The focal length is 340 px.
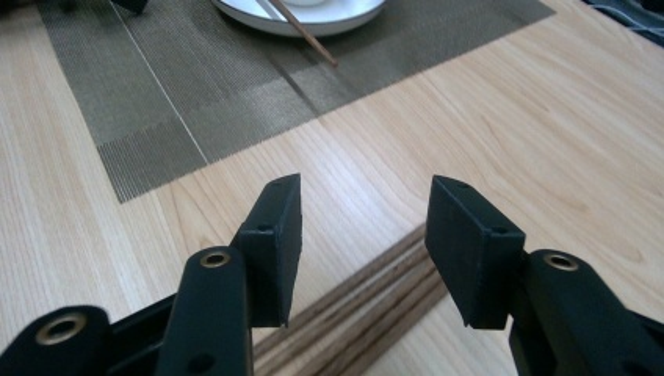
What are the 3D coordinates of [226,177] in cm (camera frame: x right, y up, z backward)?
(-6.8, 0.6, -21.9)

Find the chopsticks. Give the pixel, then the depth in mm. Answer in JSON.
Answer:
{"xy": [368, 306], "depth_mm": 182}

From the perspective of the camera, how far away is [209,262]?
0.231ft

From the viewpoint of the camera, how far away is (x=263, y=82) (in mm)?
268

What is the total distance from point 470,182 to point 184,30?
266 mm

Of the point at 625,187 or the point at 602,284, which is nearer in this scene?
the point at 602,284

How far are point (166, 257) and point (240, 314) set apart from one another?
154 mm

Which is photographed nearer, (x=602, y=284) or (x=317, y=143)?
(x=602, y=284)

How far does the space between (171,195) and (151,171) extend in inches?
0.92

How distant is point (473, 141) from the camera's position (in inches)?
10.08

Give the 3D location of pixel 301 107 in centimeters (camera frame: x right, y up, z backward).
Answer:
(-2.3, 6.1, -25.8)

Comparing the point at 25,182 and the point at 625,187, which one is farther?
the point at 625,187

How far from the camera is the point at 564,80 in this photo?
0.306m

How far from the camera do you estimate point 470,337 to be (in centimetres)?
18.1

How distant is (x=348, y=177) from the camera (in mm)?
228

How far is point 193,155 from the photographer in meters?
0.225

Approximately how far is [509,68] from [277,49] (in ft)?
0.686

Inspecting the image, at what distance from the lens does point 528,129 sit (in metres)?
0.269
